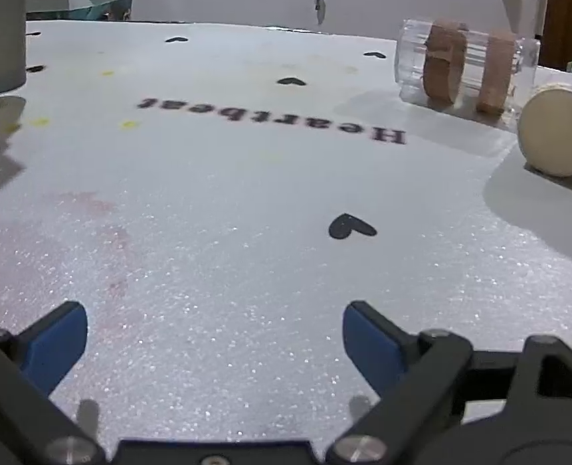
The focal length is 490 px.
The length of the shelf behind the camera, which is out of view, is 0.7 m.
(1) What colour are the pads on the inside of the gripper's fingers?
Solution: Dark blue
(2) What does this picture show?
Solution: A robot gripper with two blue-padded fingers faces a white, speckled surface printed with dark hearts and the word "Heartbeat", with a clear container and a cream-coloured round object towards the right.
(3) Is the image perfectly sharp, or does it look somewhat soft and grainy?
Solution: It looks somewhat soft and grainy.
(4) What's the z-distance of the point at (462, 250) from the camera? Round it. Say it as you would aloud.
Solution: twenty-four centimetres
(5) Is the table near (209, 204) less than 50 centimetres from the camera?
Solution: yes
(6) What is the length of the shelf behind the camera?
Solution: The shelf behind the camera is 0.7 m long.
